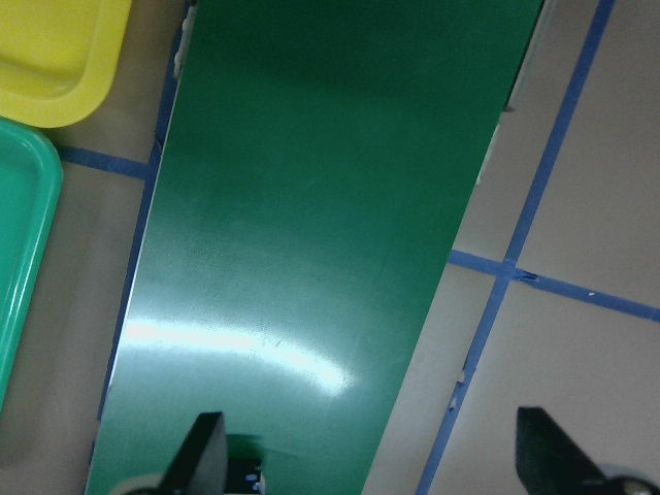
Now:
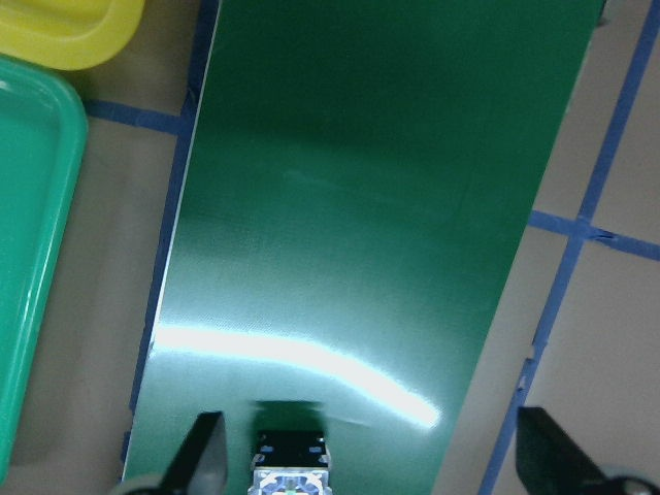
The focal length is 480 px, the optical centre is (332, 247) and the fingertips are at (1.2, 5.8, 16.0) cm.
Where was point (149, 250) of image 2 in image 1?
[117, 280]
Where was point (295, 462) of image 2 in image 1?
[232, 488]
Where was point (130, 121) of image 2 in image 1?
[102, 166]
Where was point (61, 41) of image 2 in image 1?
[38, 103]
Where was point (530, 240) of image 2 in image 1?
[461, 280]
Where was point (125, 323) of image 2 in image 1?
[94, 344]
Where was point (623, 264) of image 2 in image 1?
[545, 302]
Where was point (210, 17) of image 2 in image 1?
[175, 80]
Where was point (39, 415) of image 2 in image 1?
[15, 421]
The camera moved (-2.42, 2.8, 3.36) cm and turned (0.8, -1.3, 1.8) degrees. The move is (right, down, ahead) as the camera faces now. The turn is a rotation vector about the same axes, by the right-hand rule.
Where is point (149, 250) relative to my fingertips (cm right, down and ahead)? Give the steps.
In image 1: (117, 280)
Lens distortion: small
With the camera's turn undone = (117, 280) rotated by (-0.8, 1.3, -1.8) degrees = (131, 293)
Disparity in y = 293 - 250 = 43 px
Pixels from centre = 293 - 247 = 46 px
Depth = (focal length * move down - pixels from centre * move ahead) / disparity = (480 * 2.8 - 46 * 3.36) / 43 = (1344 - 154.56) / 43 = 1189.44 / 43 = 27.7 cm
Right of the camera = (x - centre x) * depth / focal length = (149 - 332) * 27.7 / 480 = -10.6 cm
Down from the camera = (y - centre y) * depth / focal length = (250 - 247) * 27.7 / 480 = 0.2 cm
Offset = (right, down, depth) - fingertips = (-10.6, 0.2, 27.7) - (1.2, 5.8, 16.0) = (-11.8, -5.6, 11.7) cm
Between the fingers? no
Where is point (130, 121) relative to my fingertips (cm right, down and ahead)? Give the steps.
In image 1: (102, 166)
Lens distortion: small
With the camera's turn undone = (102, 166) rotated by (-0.8, 1.3, -1.8) degrees = (113, 181)
Disparity in y = 181 - 121 = 60 px
Pixels from centre = 181 - 247 = -66 px
Depth = (focal length * move down - pixels from centre * move ahead) / disparity = (480 * 2.8 - (-66) * 3.36) / 60 = (1344 - (-221.76)) / 60 = 1565.76 / 60 = 26.1 cm
Right of the camera = (x - centre x) * depth / focal length = (130 - 332) * 26.1 / 480 = -11.0 cm
Down from the camera = (y - centre y) * depth / focal length = (121 - 247) * 26.1 / 480 = -6.9 cm
Offset = (right, down, depth) - fingertips = (-11.0, -6.9, 26.1) - (1.2, 5.8, 16.0) = (-12.2, -12.7, 10.1) cm
Between the fingers? no
